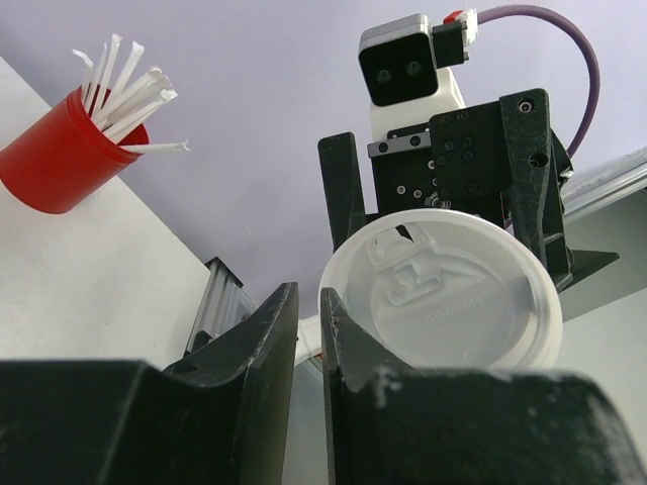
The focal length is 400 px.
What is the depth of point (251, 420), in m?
0.066
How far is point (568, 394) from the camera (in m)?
0.032
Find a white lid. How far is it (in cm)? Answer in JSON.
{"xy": [459, 295], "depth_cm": 15.3}
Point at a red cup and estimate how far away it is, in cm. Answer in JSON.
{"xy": [62, 159], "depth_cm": 47.4}
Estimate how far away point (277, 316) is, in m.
0.107
